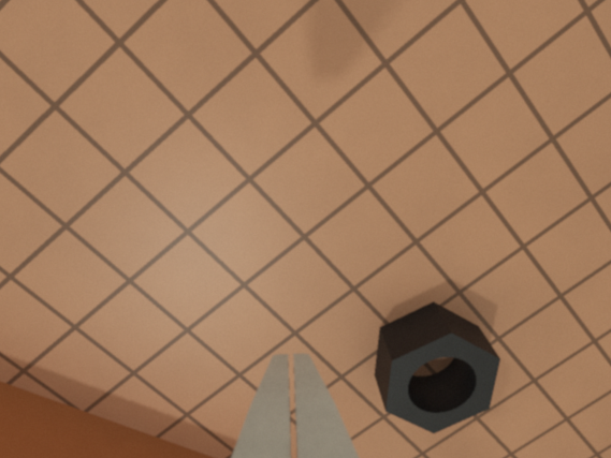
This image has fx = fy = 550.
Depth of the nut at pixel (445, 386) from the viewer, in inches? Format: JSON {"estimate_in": 8.3}
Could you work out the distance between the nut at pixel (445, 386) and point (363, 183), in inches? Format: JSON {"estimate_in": 3.4}
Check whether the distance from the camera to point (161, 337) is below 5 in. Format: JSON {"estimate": false}
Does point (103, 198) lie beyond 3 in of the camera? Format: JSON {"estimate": true}
